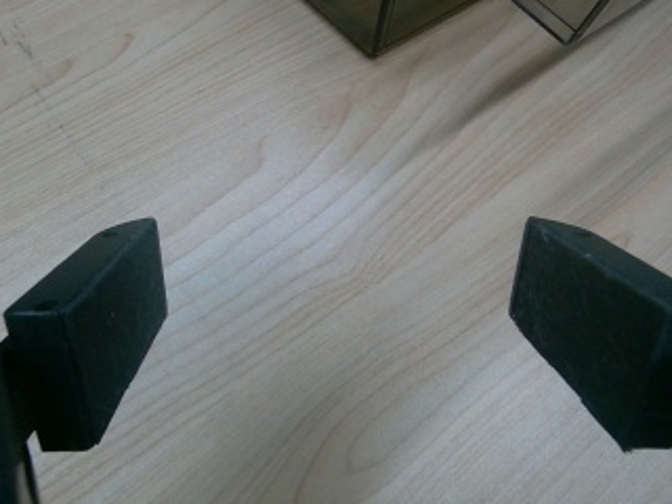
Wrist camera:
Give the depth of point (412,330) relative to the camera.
6.8 inches
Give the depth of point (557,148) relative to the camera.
8.6 inches
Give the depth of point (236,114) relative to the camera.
8.1 inches
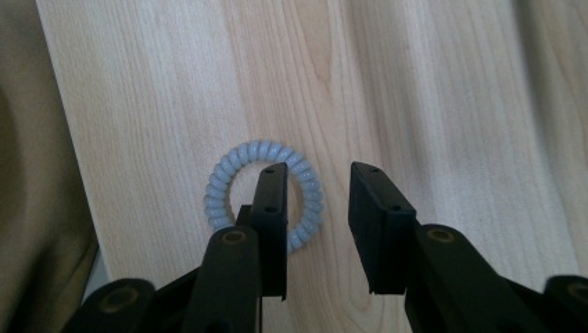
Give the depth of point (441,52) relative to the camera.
5.2 inches
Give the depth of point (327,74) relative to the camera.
5.3 inches
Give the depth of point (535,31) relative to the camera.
5.2 inches
